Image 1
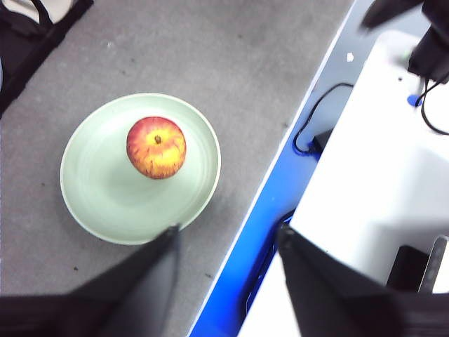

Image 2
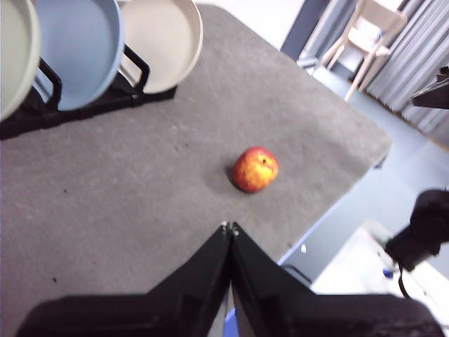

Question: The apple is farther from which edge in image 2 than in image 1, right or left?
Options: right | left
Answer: left

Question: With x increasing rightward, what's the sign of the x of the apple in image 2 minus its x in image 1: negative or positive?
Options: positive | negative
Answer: positive

